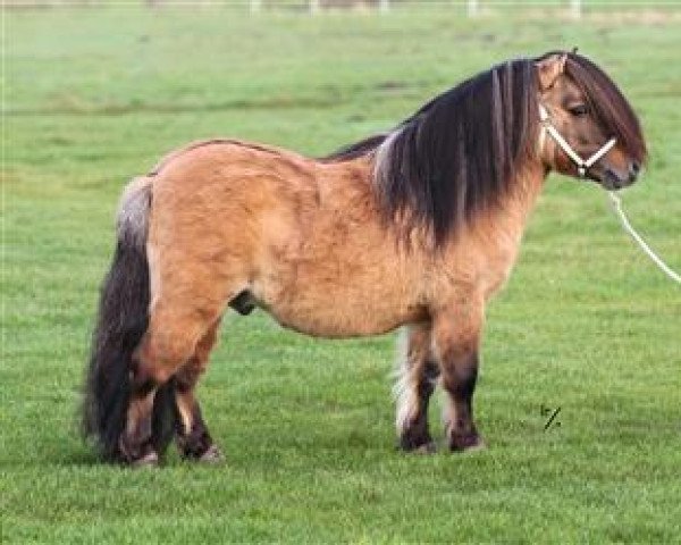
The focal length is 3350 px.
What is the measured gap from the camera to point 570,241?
3603cm

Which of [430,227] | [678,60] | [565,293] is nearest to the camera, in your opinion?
[430,227]

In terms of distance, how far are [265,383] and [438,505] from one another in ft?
23.0

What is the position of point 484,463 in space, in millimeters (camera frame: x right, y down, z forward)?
(739, 985, 17266)

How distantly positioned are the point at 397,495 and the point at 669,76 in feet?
161

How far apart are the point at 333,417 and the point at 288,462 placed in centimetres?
287

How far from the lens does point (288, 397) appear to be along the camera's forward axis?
70.6 ft

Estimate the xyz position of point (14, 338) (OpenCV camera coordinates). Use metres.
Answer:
(-2.47, 0.50, 25.37)

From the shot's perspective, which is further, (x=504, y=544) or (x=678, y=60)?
(x=678, y=60)

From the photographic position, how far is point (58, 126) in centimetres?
5728

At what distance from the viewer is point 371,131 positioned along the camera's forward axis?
50812 millimetres

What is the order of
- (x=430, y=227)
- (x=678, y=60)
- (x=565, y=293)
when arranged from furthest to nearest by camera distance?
(x=678, y=60)
(x=565, y=293)
(x=430, y=227)

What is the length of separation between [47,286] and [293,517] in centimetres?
1536

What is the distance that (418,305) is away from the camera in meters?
17.6

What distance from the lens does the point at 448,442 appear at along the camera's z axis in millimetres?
18062

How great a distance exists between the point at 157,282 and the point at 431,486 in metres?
1.79

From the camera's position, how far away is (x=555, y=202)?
40344 millimetres

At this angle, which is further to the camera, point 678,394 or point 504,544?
point 678,394

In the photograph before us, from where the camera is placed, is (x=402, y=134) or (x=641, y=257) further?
(x=641, y=257)

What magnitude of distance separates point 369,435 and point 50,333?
7077mm

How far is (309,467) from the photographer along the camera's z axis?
1723cm

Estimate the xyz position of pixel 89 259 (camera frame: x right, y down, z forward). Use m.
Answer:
(-2.50, -0.13, 33.28)

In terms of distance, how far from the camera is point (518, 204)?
1789cm
